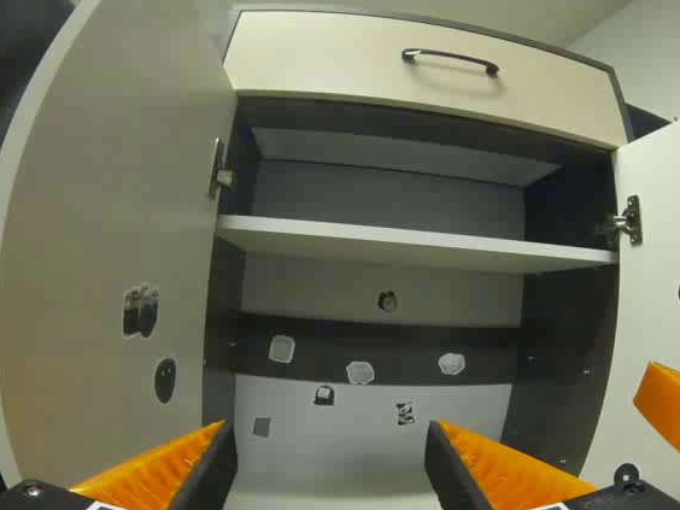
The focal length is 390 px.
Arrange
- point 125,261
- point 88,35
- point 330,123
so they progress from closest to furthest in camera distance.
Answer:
point 88,35, point 125,261, point 330,123

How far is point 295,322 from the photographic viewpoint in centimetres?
60.0

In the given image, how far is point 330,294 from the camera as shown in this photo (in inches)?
23.86

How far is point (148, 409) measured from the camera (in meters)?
0.211

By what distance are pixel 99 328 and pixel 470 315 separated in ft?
1.878

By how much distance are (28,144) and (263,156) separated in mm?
518

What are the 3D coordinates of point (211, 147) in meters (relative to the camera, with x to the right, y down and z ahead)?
(-0.111, -0.106, 0.311)

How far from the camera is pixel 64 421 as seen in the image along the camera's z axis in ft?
0.392

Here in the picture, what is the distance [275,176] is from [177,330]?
0.398 metres

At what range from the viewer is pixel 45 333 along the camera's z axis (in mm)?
116

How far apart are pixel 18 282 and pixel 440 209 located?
0.593 meters

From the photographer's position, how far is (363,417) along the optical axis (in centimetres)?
59.4

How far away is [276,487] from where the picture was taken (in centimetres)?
52.2

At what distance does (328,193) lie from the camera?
1.993ft

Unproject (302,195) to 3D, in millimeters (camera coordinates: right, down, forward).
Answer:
(-60, -107, 606)

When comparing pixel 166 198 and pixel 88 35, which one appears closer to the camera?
pixel 88 35

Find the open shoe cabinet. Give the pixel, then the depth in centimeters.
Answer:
(408,246), 38.4 centimeters

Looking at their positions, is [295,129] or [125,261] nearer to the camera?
[125,261]
